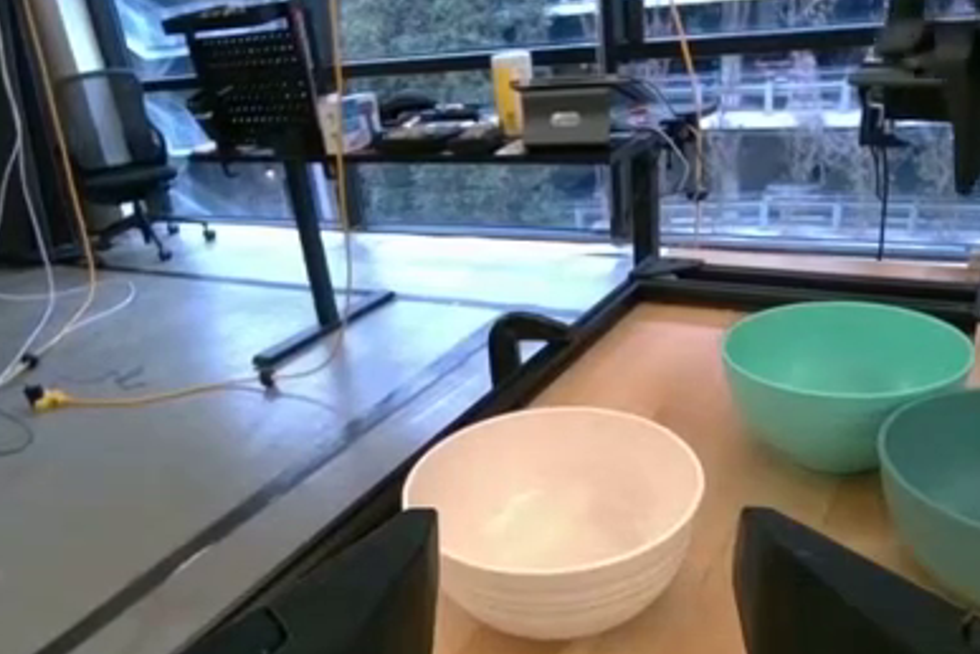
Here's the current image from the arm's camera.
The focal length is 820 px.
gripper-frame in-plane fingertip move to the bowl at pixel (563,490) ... 0.015 metres right and 0.148 metres down
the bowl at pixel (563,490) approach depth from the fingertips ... 0.318 metres
